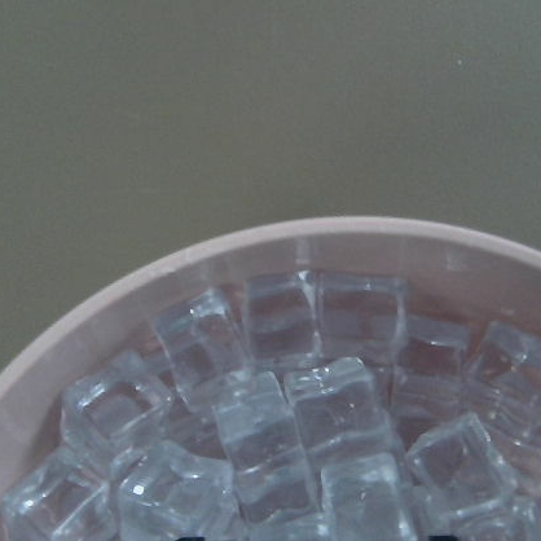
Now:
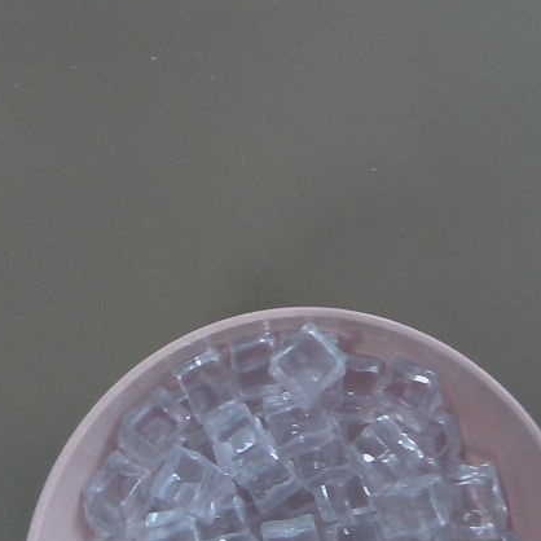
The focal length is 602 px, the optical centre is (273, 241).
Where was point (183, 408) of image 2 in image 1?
[163, 384]
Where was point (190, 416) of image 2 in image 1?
[174, 396]
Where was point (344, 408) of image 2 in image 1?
[404, 396]
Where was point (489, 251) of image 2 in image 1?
out of view
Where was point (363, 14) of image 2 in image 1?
out of view
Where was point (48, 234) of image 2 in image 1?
out of view
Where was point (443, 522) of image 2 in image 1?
out of view
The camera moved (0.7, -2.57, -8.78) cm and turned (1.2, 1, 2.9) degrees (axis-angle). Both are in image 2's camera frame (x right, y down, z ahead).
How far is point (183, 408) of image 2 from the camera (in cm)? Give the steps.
Same point in image 1: (163, 384)
Lens distortion: small
Without the rotation = (163, 384) rotated by (-1.2, -1, -2.9) degrees = (159, 404)
Shift in x = 159 - 183 = -24 px
Pixels from centre = 159 - 273 = -114 px
Depth = (focal length · move right - pixels from centre · move ahead) / shift = (602 · 0.7 - (-114) · (-8.78)) / (-24) = (421.4 - 1000.92) / (-24) = -579.52 / (-24) = 24.1 cm
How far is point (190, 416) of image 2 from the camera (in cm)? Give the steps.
Same point in image 1: (174, 396)
Lens distortion: small
Without the rotation = (174, 396) rotated by (-1.2, -1, -2.9) degrees = (171, 415)
Shift in x = 171 - 190 = -19 px
Pixels from centre = 171 - 273 = -102 px
Depth = (focal length · move right - pixels from centre · move ahead) / shift = (602 · 0.7 - (-102) · (-8.78)) / (-19) = (421.4 - 895.56) / (-19) = -474.16 / (-19) = 25.0 cm
